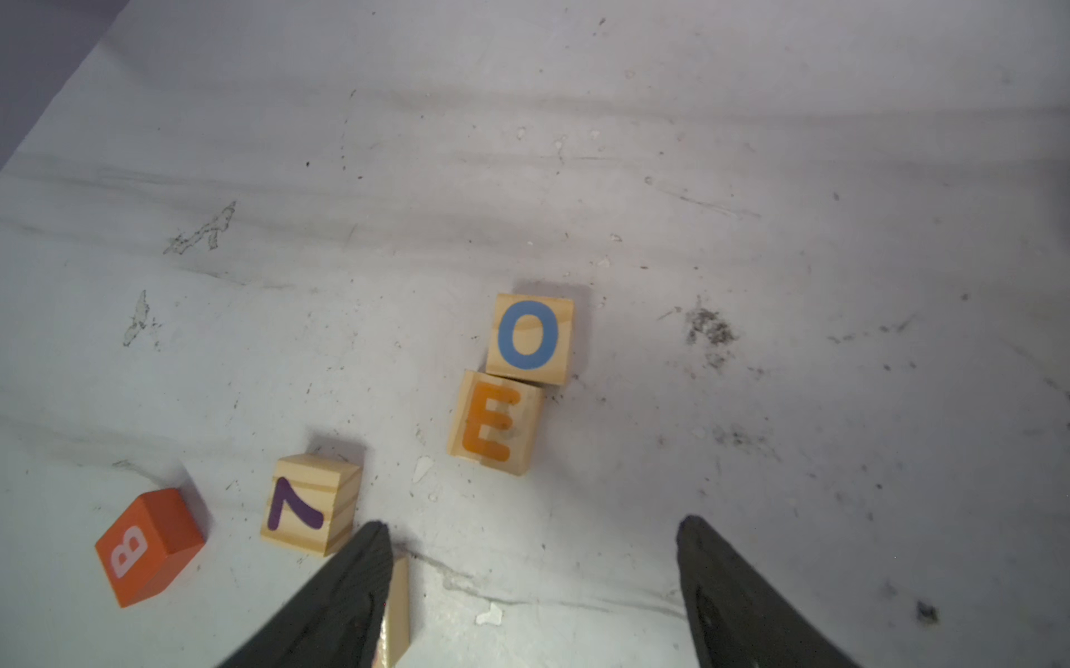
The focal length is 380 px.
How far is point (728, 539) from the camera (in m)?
0.127
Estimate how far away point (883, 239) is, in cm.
13.4
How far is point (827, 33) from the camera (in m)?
0.151
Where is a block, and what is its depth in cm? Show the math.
Location: (150, 544)
Opposite edges: (129, 506), (168, 585)
Size in pixels = sqrt((168 - 129)^2 + (585 - 506)^2) = 88 px
True size: about 3.5 cm
Distance from the camera = focal length * true size / size in pixels = 380 * 3.5 / 88 = 15.1 cm
